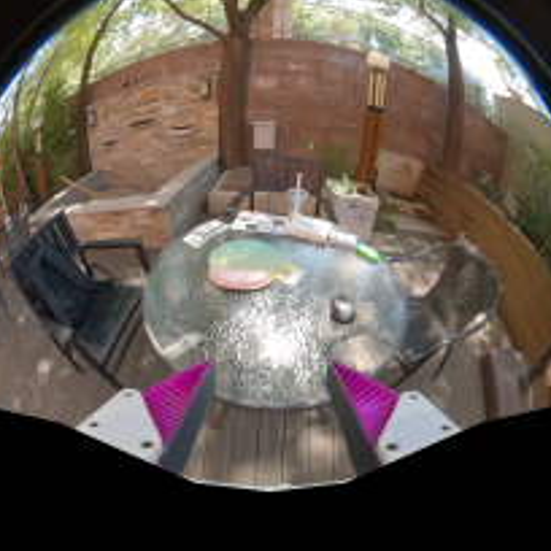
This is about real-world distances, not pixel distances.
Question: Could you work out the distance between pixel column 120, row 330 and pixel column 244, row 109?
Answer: Approx. 342.7 cm

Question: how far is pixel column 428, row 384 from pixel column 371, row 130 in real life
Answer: Approx. 233.4 cm

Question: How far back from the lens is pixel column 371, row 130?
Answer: Approx. 196.8 cm

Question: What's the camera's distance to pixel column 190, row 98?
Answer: Approx. 251.3 cm

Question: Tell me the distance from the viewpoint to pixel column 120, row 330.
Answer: Approx. 83.1 cm

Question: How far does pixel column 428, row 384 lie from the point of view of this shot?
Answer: Approx. 109.0 cm

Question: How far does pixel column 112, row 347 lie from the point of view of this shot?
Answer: Approx. 75.8 cm

